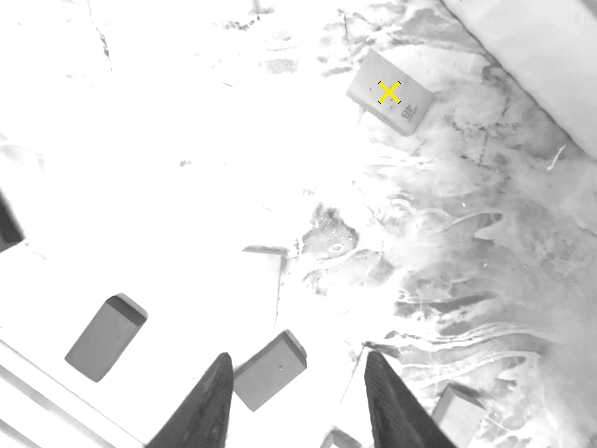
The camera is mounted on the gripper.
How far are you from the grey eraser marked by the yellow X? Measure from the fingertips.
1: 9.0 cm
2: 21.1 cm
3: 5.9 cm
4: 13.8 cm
4

